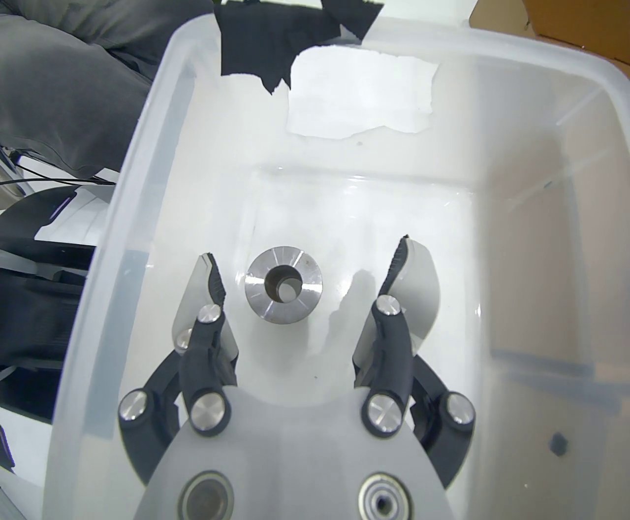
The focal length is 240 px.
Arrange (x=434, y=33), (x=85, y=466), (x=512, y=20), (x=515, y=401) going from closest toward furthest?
(x=85, y=466) → (x=434, y=33) → (x=515, y=401) → (x=512, y=20)

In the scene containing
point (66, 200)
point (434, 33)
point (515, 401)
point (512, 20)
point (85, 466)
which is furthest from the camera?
point (66, 200)

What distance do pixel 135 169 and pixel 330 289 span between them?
0.412ft

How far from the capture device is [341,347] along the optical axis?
0.155 metres

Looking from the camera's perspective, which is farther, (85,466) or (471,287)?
(471,287)

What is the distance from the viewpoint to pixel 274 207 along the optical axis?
18.0cm

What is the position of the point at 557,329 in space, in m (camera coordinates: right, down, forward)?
(0.119, 0.038, 0.103)

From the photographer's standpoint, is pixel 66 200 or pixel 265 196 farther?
pixel 66 200

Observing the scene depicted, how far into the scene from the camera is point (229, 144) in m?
0.156

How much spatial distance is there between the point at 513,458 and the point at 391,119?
19.7 centimetres

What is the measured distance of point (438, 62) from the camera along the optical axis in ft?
0.316

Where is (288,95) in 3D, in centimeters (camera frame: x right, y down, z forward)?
(-1.1, -8.2, 12.3)

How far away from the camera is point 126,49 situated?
37.4cm

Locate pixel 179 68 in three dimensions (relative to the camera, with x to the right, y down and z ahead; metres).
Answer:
(-0.052, -0.073, 0.090)

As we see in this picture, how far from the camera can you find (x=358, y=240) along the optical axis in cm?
17.2

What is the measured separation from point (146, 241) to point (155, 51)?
50.3cm

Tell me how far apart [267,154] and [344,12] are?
9.9 cm

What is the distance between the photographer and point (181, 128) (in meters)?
0.098

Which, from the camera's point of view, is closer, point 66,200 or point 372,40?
point 372,40

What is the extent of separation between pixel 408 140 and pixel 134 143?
0.461ft

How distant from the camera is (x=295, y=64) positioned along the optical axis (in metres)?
0.107

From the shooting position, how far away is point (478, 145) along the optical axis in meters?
0.138

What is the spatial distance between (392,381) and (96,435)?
91 millimetres
